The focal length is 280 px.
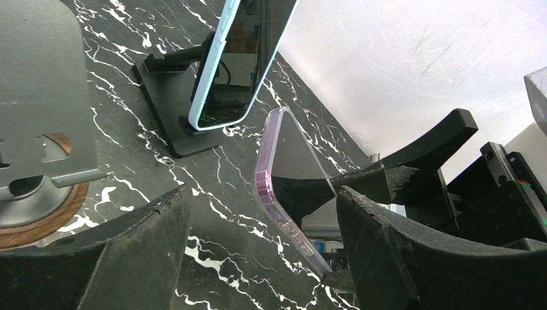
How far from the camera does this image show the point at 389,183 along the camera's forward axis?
0.232m

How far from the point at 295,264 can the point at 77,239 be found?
0.317 meters

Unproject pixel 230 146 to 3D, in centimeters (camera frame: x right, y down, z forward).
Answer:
(-4.8, -1.4, 35.4)

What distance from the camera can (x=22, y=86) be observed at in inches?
5.42

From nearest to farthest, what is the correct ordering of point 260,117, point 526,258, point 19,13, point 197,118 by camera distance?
point 526,258
point 19,13
point 197,118
point 260,117

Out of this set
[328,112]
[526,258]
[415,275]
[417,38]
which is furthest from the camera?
[328,112]

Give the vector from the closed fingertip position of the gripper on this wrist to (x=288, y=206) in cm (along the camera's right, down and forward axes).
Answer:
(1.4, 1.1, 1.1)

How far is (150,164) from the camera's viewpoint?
27.1 cm

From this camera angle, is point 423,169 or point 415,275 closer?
point 415,275

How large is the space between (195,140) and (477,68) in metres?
0.497

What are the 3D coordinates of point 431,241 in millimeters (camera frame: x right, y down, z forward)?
(43, 22, 73)

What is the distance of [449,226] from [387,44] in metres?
0.398

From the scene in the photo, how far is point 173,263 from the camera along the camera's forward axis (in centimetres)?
11.9

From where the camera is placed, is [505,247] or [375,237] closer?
[375,237]

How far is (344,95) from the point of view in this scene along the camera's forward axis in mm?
585

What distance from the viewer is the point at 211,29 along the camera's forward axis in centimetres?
41.1

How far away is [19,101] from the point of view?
138 millimetres

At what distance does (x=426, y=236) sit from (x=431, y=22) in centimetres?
50.0

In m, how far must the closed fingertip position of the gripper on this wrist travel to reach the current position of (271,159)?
0.018

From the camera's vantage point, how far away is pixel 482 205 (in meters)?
0.174

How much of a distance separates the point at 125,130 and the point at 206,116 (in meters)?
0.081

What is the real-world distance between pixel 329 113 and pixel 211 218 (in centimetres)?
38.1

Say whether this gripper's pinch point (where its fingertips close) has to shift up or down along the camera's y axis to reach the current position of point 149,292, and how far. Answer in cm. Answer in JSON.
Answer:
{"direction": "down", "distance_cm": 2.9}

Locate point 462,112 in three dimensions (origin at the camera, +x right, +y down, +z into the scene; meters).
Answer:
(0.136, -0.032, 0.194)

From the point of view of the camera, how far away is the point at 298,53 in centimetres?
54.6

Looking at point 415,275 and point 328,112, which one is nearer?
point 415,275

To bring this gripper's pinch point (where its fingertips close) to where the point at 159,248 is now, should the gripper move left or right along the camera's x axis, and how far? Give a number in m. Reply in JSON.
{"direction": "left", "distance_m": 0.038}
